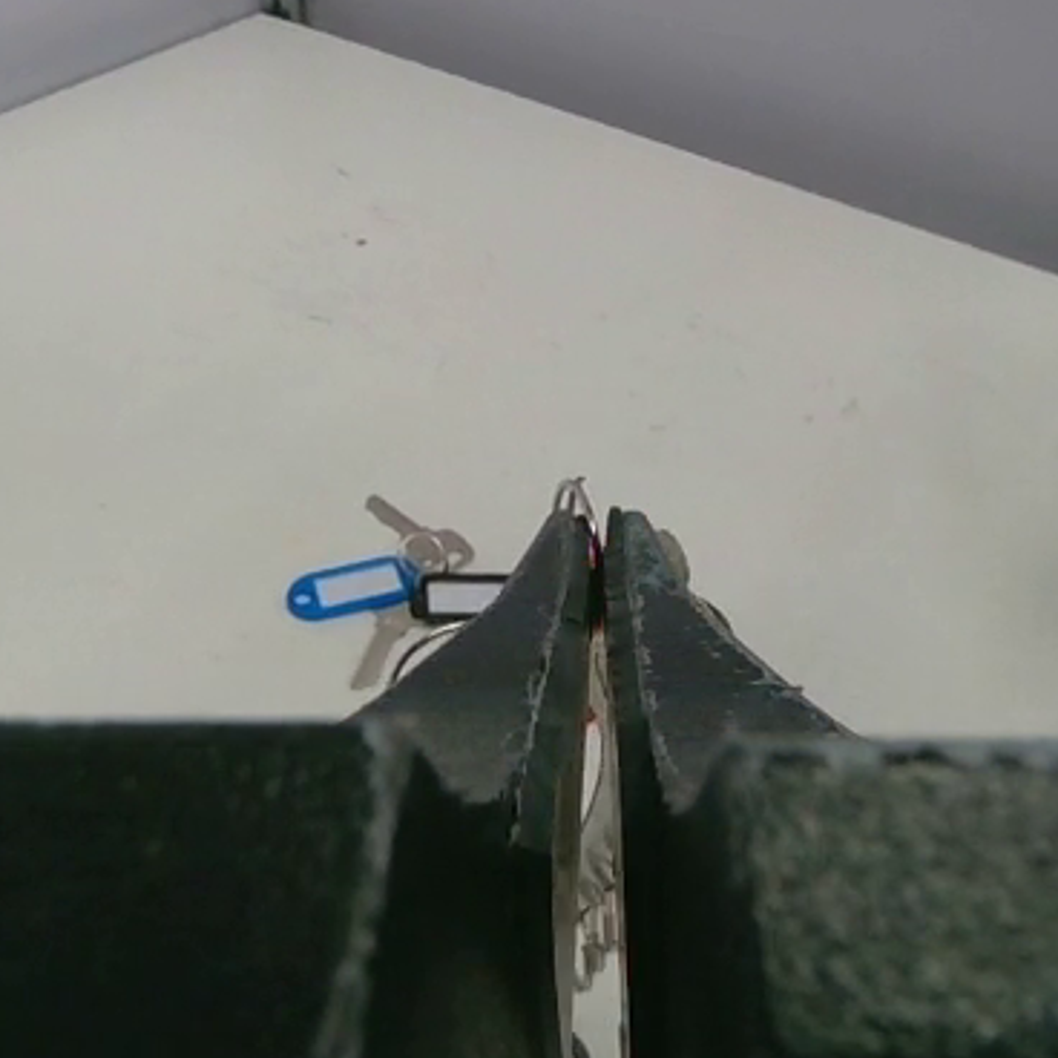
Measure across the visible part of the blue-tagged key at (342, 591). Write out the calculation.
True span ≈ 4.9 cm
Edge pixels: (288, 604), (419, 573)
Span in pixels = sqrt((419 - 288)^2 + (604 - 573)^2) = 135 px
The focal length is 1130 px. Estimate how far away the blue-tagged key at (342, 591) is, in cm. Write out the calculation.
Depth = focal length * true span / span in pixels = 1130 * 4.9 / 135 = 41.0 cm
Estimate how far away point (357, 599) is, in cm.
41.6
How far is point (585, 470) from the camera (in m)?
0.49
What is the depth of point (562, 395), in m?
0.53
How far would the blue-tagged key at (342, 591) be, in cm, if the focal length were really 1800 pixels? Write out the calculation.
Depth = focal length * true span / span in pixels = 1800 * 4.9 / 135 = 65.3 cm
